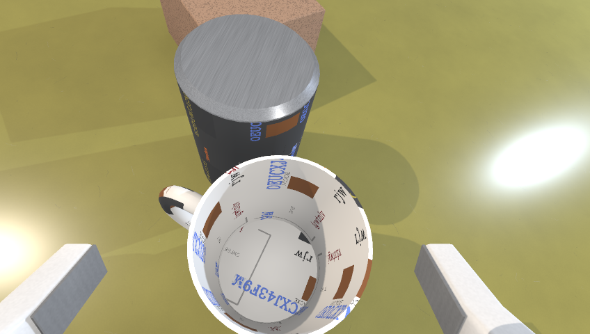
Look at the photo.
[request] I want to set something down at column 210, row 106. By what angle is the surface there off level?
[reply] around 46°
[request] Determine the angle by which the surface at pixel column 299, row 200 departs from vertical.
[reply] around 1°
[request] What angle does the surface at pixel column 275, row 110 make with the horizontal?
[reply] around 45°
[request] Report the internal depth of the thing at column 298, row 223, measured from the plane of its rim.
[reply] around 91 millimeters
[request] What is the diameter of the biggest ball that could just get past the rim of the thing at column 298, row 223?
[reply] around 74 millimeters
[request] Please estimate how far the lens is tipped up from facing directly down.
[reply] around 29°
